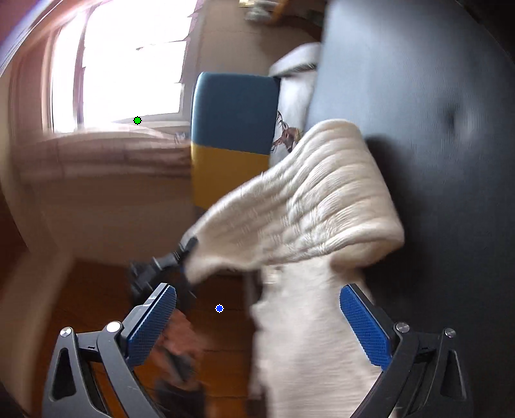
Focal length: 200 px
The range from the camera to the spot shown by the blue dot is 160.5cm.
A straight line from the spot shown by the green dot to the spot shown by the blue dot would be 161.1cm long.
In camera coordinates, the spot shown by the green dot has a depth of 101.3cm.
